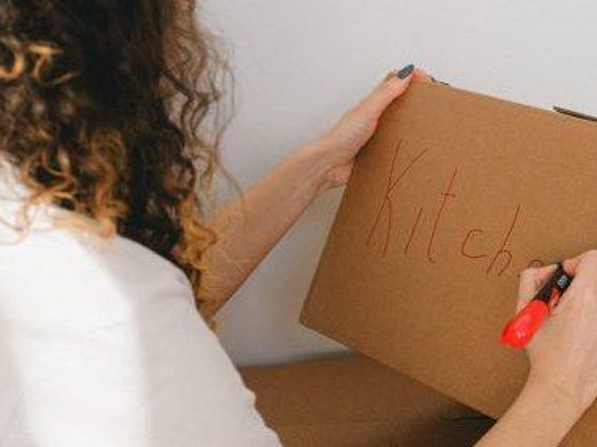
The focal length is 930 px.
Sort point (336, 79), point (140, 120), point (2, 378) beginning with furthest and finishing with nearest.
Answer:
point (336, 79), point (140, 120), point (2, 378)

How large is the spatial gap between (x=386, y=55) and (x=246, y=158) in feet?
0.62

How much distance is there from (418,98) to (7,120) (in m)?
0.39

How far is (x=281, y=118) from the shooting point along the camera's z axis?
1.02m

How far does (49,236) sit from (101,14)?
5.3 inches

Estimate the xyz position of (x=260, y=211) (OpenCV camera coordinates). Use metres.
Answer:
(-0.04, -0.01, 0.92)

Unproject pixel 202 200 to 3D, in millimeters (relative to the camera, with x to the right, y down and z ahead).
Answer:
(-108, -26, 1038)

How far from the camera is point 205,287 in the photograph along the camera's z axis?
913mm

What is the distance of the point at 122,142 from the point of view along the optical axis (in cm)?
57

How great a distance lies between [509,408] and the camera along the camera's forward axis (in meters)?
0.70

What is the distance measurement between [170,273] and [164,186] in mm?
105

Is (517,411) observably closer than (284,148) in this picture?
Yes

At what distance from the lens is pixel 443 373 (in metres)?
0.76

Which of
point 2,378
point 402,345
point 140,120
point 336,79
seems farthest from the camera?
point 336,79

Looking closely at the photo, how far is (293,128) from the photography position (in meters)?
1.03

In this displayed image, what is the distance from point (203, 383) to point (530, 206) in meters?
0.31

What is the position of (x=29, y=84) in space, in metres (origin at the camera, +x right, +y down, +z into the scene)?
(-0.15, -0.08, 0.52)

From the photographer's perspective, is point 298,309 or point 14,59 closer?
point 14,59

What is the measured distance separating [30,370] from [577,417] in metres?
0.39

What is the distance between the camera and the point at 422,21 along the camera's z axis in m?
1.01

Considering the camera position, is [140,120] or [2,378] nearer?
[2,378]

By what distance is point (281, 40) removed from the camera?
3.24 feet

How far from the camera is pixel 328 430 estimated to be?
0.94 meters
